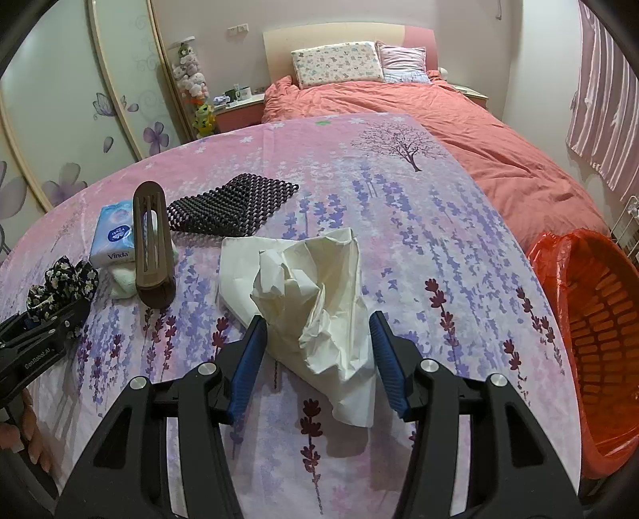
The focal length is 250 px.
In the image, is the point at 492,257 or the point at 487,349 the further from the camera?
the point at 492,257

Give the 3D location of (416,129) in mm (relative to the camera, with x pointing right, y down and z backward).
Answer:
(132, -179, -285)

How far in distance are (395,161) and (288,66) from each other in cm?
191.0

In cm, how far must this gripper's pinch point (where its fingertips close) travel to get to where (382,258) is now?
5.8

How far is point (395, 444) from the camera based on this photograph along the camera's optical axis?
0.08 m

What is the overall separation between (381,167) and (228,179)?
156 mm

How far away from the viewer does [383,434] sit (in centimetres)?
8.8

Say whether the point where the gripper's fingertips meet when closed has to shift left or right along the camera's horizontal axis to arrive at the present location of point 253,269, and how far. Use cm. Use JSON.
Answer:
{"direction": "left", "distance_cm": 4.1}

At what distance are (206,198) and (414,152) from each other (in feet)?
0.73

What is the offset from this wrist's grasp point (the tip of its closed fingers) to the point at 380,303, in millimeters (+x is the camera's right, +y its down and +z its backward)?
(32, -13, -2)

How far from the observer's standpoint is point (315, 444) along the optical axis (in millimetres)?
88

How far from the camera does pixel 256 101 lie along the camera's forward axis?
147.9cm

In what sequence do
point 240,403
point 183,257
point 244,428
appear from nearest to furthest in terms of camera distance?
point 240,403 → point 244,428 → point 183,257

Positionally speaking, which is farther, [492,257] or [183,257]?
[183,257]

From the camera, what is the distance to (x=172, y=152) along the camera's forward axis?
0.34 meters

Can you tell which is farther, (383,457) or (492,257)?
(492,257)

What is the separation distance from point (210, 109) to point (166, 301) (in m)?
2.06

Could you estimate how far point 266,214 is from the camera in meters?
0.19

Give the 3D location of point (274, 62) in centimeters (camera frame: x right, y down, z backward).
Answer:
(-34.6, -154.0, -144.5)

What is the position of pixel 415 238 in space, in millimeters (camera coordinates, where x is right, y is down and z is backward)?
(65, -15, -159)

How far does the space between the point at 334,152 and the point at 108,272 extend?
250 mm

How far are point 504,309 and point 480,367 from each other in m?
0.04

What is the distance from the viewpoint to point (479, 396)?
0.06m

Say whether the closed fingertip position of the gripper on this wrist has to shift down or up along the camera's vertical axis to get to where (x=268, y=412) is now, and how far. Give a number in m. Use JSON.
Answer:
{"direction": "down", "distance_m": 0.035}

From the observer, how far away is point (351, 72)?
1.42 m

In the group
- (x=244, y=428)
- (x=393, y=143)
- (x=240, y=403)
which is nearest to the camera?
(x=240, y=403)

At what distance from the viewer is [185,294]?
14.9 cm
